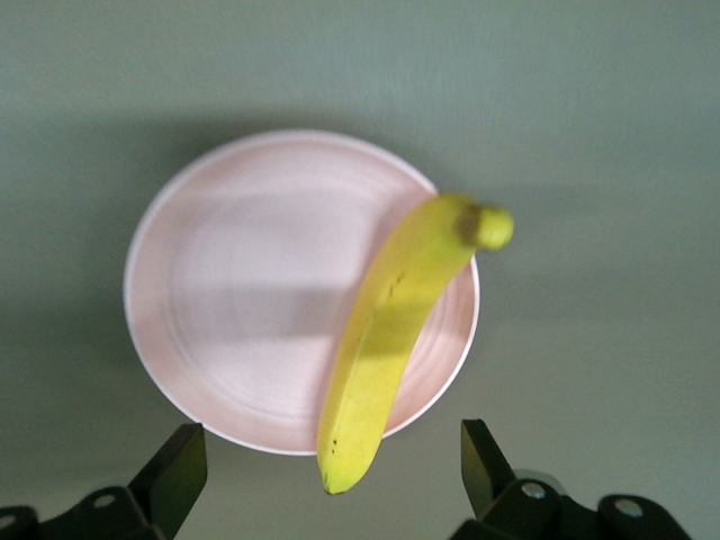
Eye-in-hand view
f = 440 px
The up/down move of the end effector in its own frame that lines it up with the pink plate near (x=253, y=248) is 63 millimetres up.
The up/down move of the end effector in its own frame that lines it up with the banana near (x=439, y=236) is 71 millimetres up.
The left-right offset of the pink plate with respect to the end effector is 51 millimetres to the left.
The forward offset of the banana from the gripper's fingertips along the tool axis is 37 millimetres.
